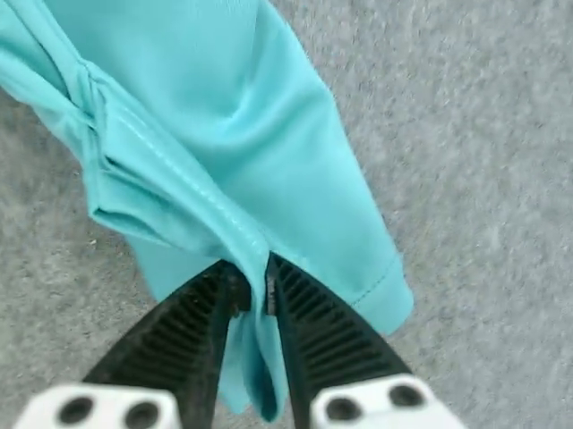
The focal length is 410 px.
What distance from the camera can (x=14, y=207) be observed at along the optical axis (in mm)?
170

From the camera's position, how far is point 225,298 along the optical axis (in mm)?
113

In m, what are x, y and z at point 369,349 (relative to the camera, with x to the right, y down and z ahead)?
(0.020, 0.031, 0.090)

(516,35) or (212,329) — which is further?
(516,35)

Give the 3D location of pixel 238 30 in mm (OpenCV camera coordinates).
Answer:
(-17, -72, 163)

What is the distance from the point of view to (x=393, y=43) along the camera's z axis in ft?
0.65

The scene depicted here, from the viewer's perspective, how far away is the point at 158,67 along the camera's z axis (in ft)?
0.52

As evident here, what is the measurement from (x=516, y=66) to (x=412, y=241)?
0.362 feet

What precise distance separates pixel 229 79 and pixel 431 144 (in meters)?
0.12

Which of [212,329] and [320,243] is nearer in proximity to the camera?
[212,329]

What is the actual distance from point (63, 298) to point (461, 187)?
214 millimetres

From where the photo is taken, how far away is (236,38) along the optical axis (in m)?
0.16

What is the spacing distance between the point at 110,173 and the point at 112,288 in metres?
0.08

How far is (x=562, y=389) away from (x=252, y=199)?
300 millimetres

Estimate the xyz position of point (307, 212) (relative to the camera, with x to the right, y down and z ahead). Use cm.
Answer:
(1.2, 0.1, 18.6)

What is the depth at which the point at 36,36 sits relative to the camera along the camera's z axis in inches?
5.53

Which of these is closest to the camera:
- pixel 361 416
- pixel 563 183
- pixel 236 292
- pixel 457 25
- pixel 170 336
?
pixel 361 416

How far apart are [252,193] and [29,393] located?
14.2 cm

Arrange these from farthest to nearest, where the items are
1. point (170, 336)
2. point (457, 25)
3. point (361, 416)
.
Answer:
point (457, 25), point (170, 336), point (361, 416)

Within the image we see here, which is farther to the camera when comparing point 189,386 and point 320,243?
point 320,243

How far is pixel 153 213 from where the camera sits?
14.1cm

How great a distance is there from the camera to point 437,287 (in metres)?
0.25

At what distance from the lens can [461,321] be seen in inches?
10.29
